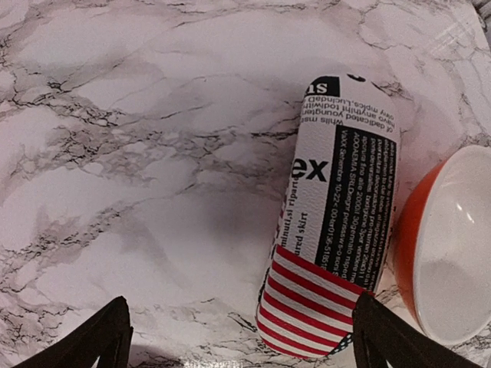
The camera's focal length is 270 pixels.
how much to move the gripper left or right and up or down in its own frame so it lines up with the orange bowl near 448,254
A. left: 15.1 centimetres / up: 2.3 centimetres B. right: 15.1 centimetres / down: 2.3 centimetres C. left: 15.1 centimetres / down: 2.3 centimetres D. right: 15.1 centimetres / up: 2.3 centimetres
B. right: 15.1 centimetres / down: 2.3 centimetres
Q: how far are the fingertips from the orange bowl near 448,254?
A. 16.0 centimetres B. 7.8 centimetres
A. 16.0 centimetres
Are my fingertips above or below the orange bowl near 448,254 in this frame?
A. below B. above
A. below
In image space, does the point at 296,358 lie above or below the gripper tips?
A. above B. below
B. below
